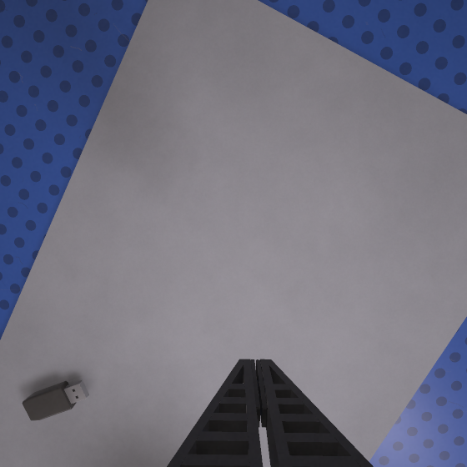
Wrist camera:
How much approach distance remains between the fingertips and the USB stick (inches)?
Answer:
2.8 inches
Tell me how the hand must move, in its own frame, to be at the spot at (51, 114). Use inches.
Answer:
left: 4.9 inches; up: 4.7 inches; forward: 3.4 inches
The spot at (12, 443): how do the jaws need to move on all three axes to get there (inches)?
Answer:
left: 6.8 inches; down: 4.4 inches; forward: 3.2 inches
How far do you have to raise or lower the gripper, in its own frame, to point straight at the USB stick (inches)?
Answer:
down: 2.8 inches
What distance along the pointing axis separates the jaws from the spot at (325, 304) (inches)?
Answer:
2.9 inches
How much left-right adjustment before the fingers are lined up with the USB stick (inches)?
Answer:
left: 5.2 inches
